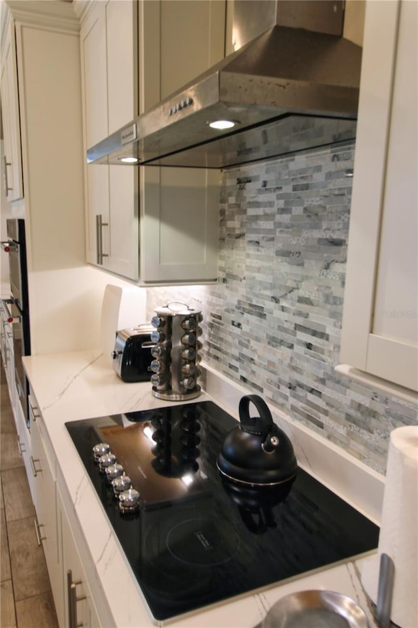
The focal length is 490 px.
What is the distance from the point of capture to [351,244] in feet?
2.39

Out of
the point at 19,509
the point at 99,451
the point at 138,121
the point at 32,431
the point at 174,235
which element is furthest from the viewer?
the point at 19,509

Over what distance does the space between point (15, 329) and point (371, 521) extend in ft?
7.20

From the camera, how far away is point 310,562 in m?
0.99

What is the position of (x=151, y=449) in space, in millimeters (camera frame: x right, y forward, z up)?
(-177, 1495, -416)

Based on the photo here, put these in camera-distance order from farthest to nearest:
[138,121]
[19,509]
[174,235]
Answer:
1. [19,509]
2. [174,235]
3. [138,121]

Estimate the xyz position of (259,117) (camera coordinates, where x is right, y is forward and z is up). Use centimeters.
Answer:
(9, 89, 36)

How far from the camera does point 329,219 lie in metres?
1.25

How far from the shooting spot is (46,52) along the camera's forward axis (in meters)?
2.23

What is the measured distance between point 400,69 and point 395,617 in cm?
83

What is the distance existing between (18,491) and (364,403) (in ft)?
7.73

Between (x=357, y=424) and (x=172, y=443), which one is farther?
(x=172, y=443)

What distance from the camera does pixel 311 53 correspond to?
861 millimetres

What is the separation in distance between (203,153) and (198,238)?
416 mm

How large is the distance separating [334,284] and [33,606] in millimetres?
1828

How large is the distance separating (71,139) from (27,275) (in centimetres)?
69

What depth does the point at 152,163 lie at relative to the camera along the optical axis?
160 centimetres

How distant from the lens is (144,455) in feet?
4.78

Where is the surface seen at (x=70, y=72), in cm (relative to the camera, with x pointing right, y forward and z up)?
(-64, 227, 112)

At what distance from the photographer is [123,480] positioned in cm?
124

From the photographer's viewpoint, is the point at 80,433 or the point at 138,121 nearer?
the point at 138,121

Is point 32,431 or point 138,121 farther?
point 32,431

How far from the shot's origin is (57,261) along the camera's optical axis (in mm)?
2441
